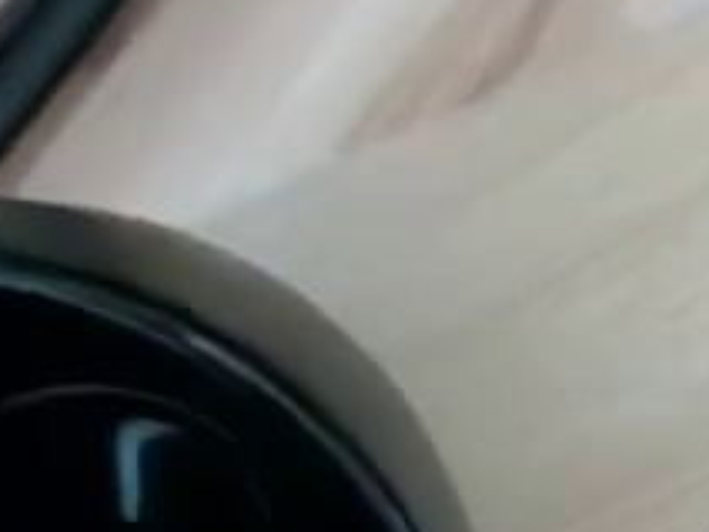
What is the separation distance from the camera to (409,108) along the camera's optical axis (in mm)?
339

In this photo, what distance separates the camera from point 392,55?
0.34 m

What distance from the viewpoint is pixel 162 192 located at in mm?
328

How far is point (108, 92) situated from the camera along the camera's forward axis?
13.20 inches

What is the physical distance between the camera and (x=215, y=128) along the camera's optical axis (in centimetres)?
33.1

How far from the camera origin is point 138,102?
1.095 ft

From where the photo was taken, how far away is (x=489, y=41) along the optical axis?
345mm

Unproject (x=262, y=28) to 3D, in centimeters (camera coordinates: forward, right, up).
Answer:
(33.6, -2.6, 7.0)

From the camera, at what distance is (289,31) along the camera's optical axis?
1.106 feet

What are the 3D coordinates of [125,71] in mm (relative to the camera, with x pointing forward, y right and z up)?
(336, -66, 56)

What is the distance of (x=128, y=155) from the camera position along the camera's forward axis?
33.2 cm
